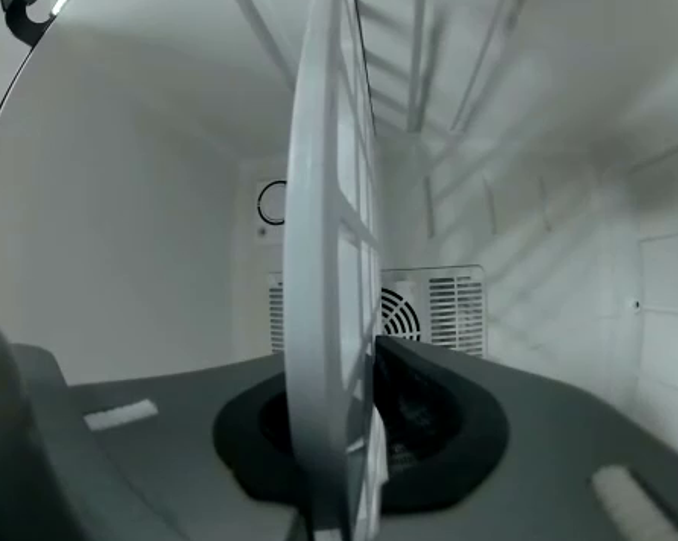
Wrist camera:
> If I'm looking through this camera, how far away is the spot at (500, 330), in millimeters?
It's about 186 millimeters away.
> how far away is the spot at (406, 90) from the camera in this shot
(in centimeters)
It's about 12.4 centimeters away.
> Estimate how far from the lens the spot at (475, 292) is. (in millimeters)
Close to 189 millimeters.
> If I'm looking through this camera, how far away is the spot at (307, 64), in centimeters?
Around 5.2 centimeters.
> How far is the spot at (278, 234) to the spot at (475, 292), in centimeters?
That's roughly 19.2 centimeters.
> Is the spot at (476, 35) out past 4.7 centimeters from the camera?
yep
